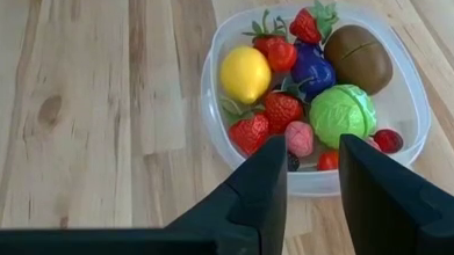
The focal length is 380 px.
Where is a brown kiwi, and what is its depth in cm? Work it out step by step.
Pixel: (360, 59)
Edges: (337, 29), (379, 90)
Size in the image = √((379 - 337)² + (90 - 29)²) = 74 px
Real size ≈ 6.4 cm
Distance from the camera = focal length · real size / size in the image = 380 · 6.4 / 74 = 32.9 cm
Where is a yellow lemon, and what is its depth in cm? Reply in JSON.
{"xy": [244, 74], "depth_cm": 30.4}
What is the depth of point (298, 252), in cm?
26.6
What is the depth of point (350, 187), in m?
0.092
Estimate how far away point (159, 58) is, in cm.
36.0
